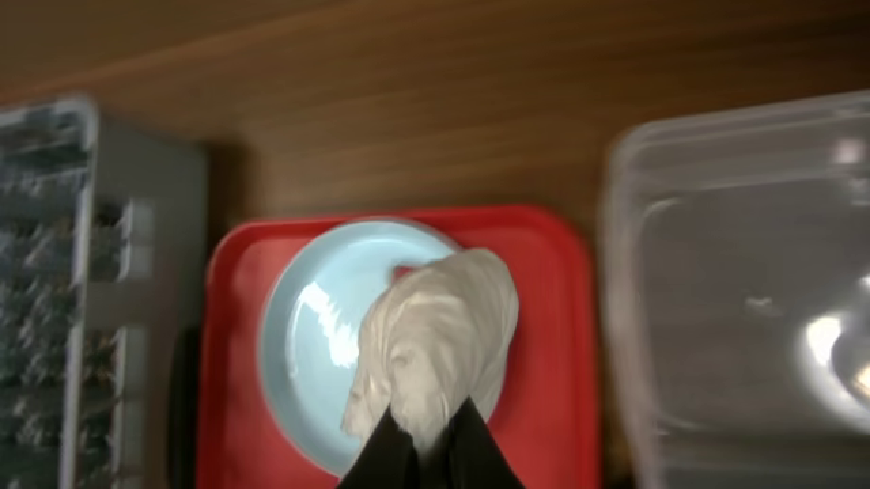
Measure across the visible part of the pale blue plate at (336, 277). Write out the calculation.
Actual span ~ 17.4 cm
Edge pixels: (284, 433), (389, 220)
Span in the image = sqrt((389 - 284)**2 + (433 - 220)**2) = 237 px
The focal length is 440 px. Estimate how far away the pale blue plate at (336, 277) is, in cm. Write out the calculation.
Distance from the camera = focal length * actual span / span in the image = 440 * 17.4 / 237 = 32.3 cm
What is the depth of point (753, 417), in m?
0.27
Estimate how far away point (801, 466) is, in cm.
25.6
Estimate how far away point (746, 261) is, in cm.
27.6
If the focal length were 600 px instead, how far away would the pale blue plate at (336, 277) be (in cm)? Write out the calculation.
Distance from the camera = focal length * actual span / span in the image = 600 * 17.4 / 237 = 44.1 cm
